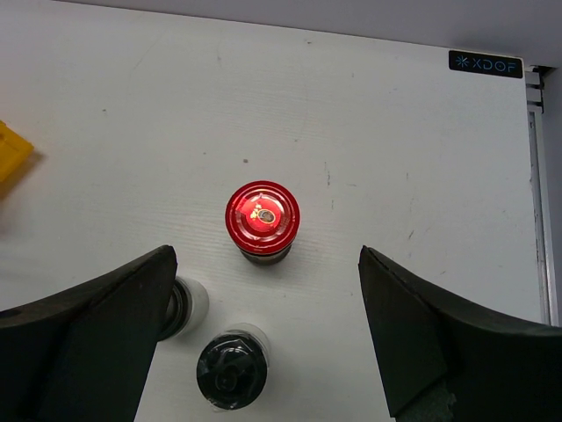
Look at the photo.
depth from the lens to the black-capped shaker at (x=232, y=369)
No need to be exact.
The camera is 29 cm from the black-capped shaker at (x=232, y=369).
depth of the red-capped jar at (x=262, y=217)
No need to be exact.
The camera is 30 cm from the red-capped jar at (x=262, y=217).
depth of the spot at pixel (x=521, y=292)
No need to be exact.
The camera is 42 cm from the spot at pixel (x=521, y=292).
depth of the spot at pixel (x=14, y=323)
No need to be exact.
The camera is 7 cm from the spot at pixel (x=14, y=323).
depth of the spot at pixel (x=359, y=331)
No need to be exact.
The camera is 41 cm from the spot at pixel (x=359, y=331).
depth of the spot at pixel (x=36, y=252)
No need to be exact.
The camera is 42 cm from the spot at pixel (x=36, y=252).
